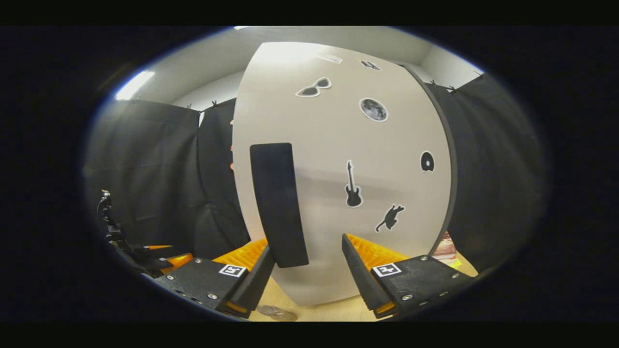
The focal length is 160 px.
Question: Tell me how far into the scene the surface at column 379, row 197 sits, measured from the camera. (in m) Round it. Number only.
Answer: 0.16

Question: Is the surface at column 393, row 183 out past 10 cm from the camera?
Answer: yes

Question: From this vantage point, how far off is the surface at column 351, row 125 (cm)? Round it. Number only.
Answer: 15

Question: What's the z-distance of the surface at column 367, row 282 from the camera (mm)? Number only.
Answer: 61

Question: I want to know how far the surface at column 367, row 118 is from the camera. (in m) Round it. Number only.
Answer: 0.15

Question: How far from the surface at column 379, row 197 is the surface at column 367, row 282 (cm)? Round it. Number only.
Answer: 12

